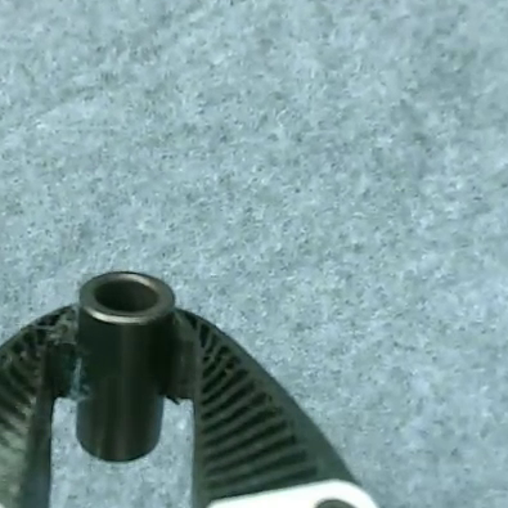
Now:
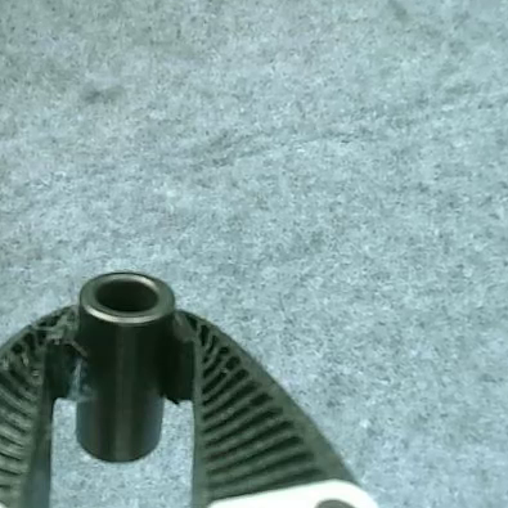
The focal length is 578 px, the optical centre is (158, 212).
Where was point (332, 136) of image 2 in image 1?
[73, 97]
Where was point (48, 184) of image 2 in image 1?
out of view
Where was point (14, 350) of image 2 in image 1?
on the gripper
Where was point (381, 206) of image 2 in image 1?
[148, 167]
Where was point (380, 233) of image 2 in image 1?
[154, 200]
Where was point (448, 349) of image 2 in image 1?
[254, 308]
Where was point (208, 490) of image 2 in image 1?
on the gripper
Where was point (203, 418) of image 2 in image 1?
on the gripper
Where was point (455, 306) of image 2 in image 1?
[253, 258]
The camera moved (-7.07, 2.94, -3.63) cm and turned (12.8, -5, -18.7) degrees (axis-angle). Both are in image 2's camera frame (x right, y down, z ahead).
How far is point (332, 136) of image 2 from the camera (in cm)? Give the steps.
Match in image 1: (73, 97)
Lens distortion: small
With the camera's turn undone = (73, 97) rotated by (-12.8, 5, 18.7) degrees = (144, 213)
Parallax in x = 144 - 332 = -188 px
Pixels from centre = 144 - 158 = -14 px
Depth = (focal length * move right - pixels from centre * move ahead) / parallax = (578 * (-7.07) - (-14) * (-3.63)) / (-188) = (-4086.46 - 50.82) / (-188) = -4137.28 / (-188) = 22.0 cm
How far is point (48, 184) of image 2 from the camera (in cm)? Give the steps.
Match in image 1: out of view, so can't triangulate
Depth by eye ~ 22.2 cm
